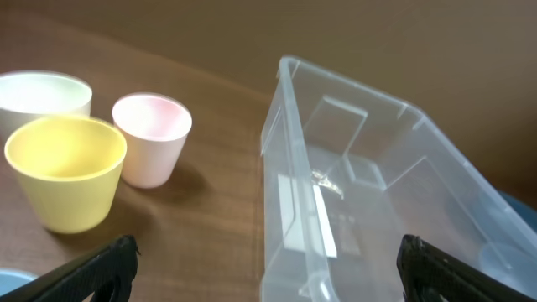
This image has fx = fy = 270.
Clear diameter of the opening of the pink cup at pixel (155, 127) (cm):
7.1
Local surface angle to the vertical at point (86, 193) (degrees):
6
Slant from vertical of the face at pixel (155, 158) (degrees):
9
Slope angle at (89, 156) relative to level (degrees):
84
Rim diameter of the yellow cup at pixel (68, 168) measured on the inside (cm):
7.1
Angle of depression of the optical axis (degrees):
35
